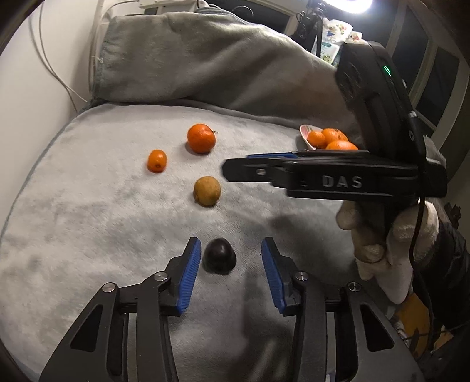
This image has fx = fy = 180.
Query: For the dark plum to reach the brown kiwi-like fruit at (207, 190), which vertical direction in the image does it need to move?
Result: up
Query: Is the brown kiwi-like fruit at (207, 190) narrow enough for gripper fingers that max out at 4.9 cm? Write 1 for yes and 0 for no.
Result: 1
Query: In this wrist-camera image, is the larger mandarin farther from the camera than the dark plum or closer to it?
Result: farther
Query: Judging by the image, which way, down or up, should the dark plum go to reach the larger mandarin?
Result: up
